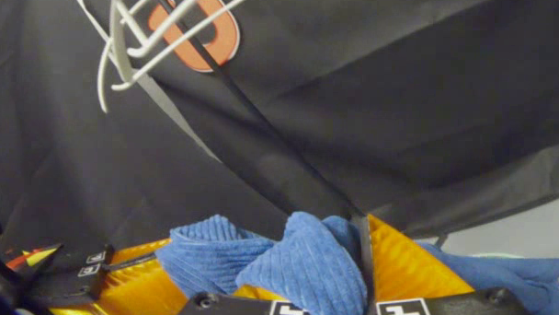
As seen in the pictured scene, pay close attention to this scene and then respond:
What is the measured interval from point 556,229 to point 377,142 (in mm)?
769

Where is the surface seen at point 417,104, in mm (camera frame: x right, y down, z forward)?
(378, -158, 732)

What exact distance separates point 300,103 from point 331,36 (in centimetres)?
23.9

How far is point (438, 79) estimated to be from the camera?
2.159 ft

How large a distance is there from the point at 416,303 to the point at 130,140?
3.224 ft

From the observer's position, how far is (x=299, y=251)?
0.351 ft

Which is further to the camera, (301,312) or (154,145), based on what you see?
(154,145)

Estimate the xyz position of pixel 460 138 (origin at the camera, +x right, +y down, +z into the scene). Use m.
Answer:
(0.552, -0.048, 0.787)

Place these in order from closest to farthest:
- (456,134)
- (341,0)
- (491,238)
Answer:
(341,0) < (456,134) < (491,238)

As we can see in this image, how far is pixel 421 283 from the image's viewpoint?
0.277 feet

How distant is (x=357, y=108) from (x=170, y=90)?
1.866ft

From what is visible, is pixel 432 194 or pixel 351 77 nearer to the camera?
pixel 351 77

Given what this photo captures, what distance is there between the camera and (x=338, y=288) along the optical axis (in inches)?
3.38

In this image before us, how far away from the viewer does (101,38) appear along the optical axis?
26.42 inches

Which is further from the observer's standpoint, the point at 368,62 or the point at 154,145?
the point at 154,145

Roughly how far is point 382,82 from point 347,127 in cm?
19.4

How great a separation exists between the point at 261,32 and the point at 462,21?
19.96 inches

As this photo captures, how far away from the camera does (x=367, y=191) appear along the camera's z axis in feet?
3.507

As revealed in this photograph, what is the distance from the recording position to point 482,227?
3.136 ft

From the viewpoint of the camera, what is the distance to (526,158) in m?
0.798

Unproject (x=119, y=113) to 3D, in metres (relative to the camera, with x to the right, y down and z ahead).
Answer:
(-0.510, -0.122, 0.819)

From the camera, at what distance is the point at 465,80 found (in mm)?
635

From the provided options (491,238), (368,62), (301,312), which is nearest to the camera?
(301,312)
